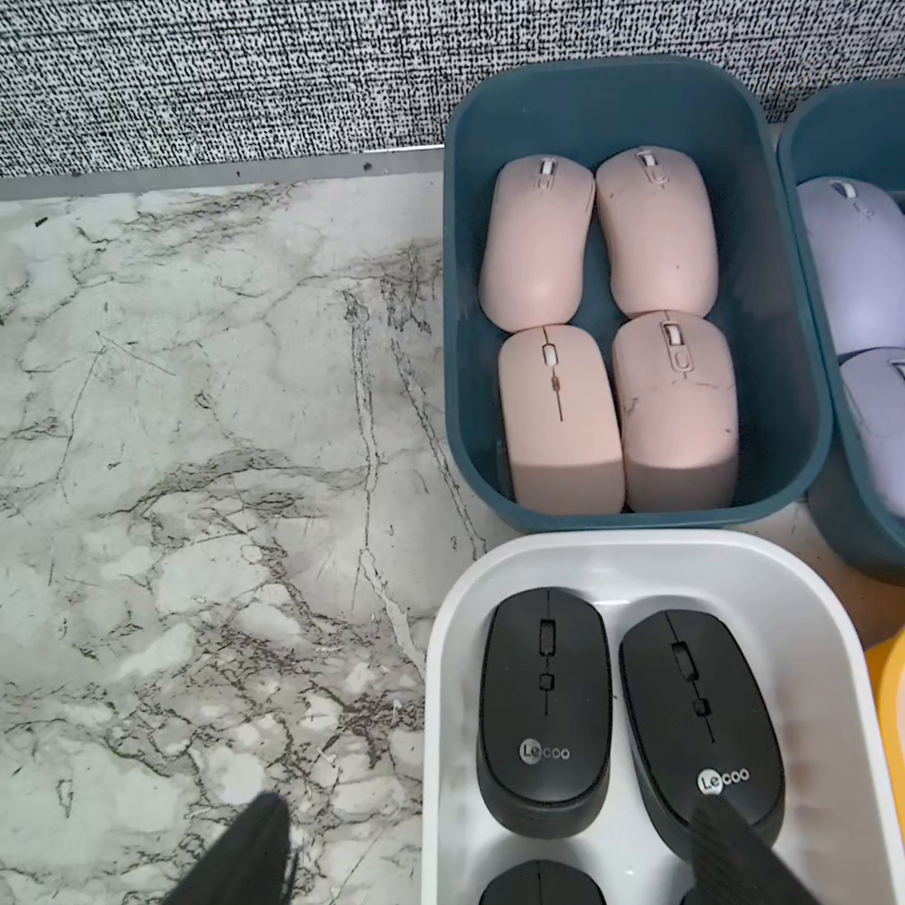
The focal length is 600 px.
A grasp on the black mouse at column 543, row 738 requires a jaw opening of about 54 millimetres.
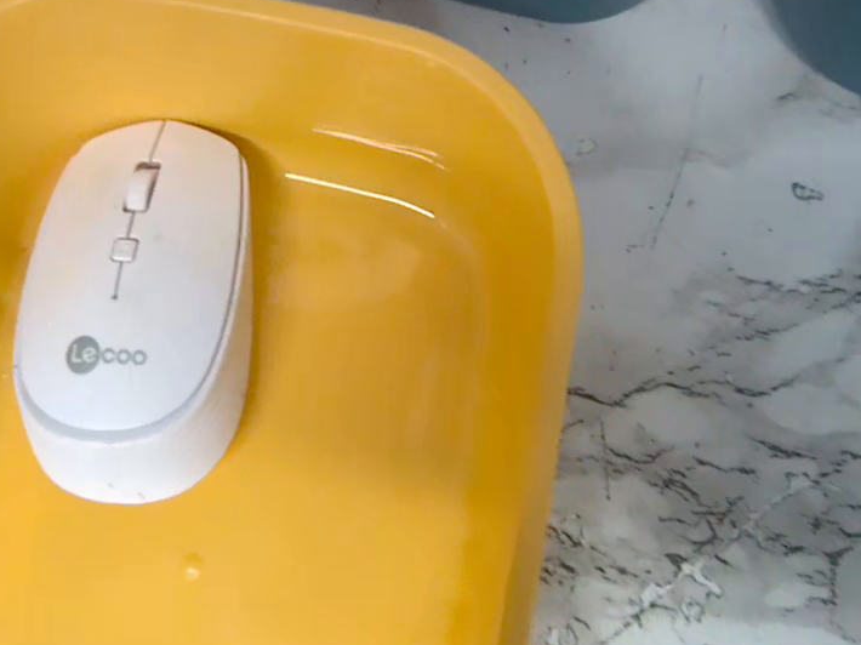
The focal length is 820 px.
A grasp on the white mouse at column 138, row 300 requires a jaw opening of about 59 millimetres.
